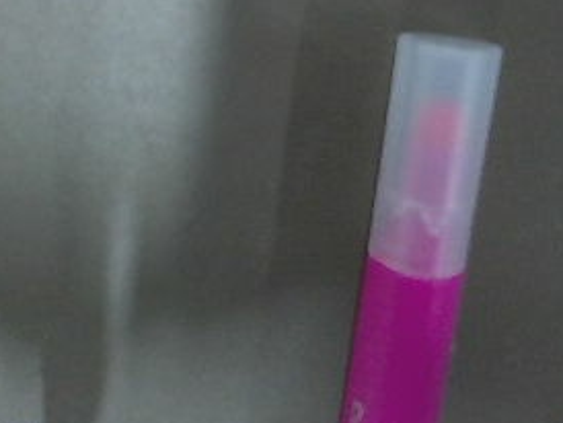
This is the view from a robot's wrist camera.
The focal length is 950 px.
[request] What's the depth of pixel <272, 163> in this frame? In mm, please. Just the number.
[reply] 157
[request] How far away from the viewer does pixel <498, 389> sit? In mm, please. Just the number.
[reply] 171
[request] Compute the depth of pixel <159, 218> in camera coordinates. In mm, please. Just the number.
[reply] 159
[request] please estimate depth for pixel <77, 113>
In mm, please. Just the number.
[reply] 153
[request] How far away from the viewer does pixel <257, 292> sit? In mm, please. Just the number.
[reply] 164
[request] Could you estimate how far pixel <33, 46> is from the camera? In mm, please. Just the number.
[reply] 149
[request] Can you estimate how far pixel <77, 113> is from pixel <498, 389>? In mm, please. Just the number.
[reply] 86
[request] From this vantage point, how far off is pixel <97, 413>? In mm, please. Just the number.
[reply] 169
